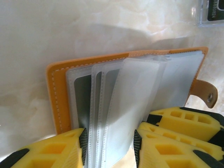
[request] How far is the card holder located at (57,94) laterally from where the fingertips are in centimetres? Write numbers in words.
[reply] Left three centimetres
